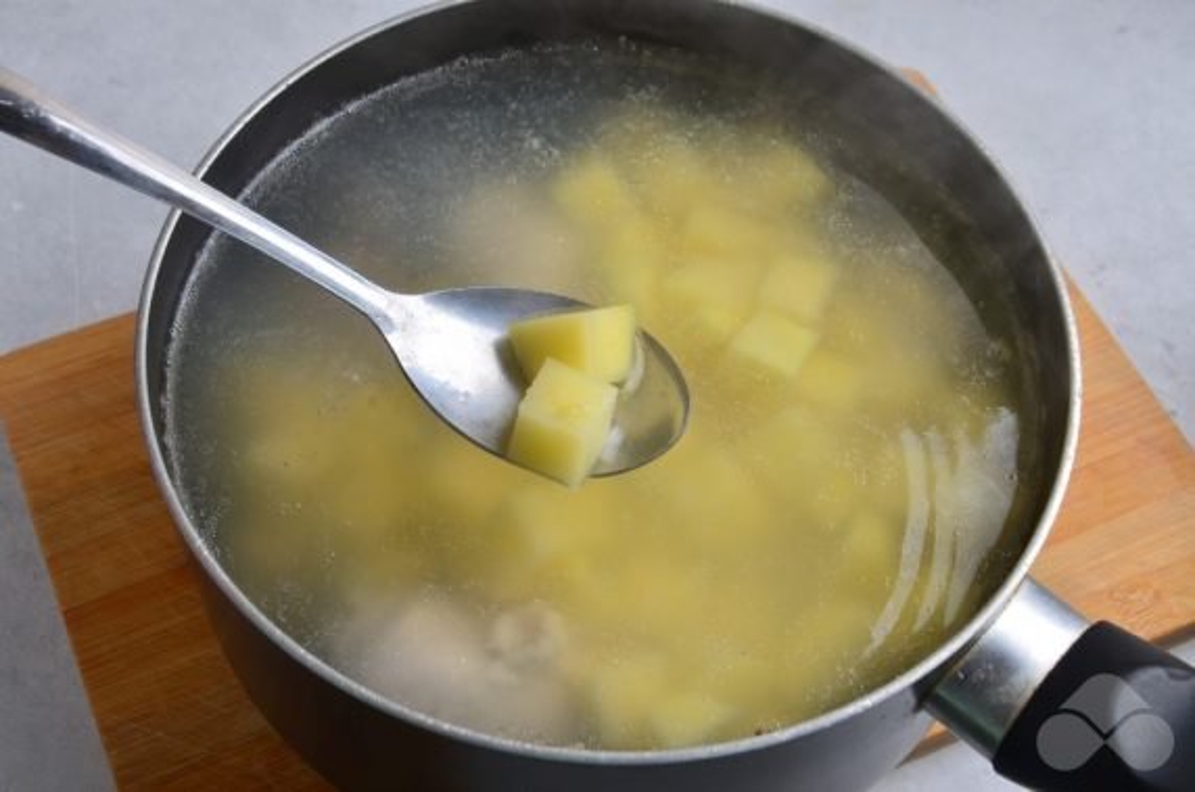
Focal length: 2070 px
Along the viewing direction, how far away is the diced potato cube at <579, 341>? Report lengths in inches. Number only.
14.5
